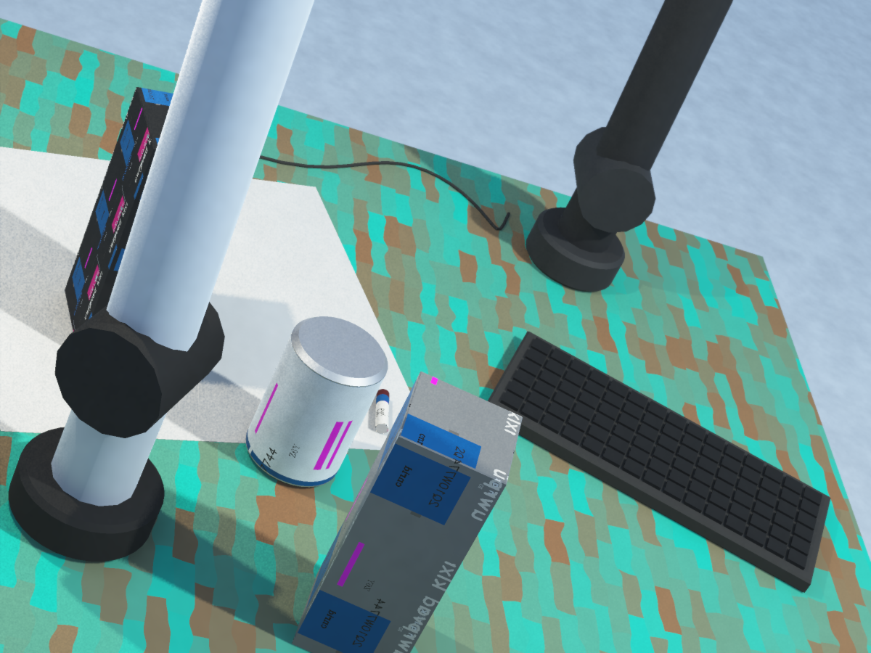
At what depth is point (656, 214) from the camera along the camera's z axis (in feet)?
12.686

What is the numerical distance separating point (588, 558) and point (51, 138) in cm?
58.4

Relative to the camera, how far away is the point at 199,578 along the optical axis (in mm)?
1237

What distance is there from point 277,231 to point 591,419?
1.047 ft

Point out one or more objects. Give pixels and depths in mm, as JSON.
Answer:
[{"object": "box", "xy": [411, 522], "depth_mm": 1150}]

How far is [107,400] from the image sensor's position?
1136 mm

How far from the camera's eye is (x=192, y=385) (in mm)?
1165

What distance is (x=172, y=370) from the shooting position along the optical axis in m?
1.128

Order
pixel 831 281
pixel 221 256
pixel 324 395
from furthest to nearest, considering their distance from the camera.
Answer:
pixel 831 281 > pixel 324 395 > pixel 221 256

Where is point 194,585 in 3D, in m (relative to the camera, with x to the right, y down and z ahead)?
(-0.162, 0.174, 1.230)

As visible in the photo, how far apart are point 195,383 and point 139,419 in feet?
0.174

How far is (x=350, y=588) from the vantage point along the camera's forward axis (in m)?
1.188

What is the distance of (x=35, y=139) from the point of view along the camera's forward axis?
1561 mm

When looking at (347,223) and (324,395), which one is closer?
(324,395)

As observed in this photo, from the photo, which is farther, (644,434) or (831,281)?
(831,281)

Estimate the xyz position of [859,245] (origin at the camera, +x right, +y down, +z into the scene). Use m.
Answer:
(0.956, -0.183, 4.131)

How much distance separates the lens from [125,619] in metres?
1.183

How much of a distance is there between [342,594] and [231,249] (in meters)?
0.444
